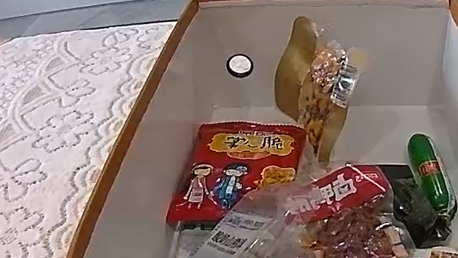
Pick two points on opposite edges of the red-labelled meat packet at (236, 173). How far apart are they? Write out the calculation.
True size ≈ 7.7 cm
Edge pixels: (184, 173), (295, 173)
Size in the image = 295 − 184 = 111 px
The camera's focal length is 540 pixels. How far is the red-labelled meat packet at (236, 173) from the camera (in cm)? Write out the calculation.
Distance from the camera = focal length × true size / size in the image = 540 × 7.7 / 111 = 37.5 cm
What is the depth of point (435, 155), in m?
0.394
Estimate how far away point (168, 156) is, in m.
0.342
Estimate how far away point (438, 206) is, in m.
0.355
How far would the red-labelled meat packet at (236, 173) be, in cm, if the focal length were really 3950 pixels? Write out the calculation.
Distance from the camera = focal length × true size / size in the image = 3950 × 7.7 / 111 = 274.0 cm
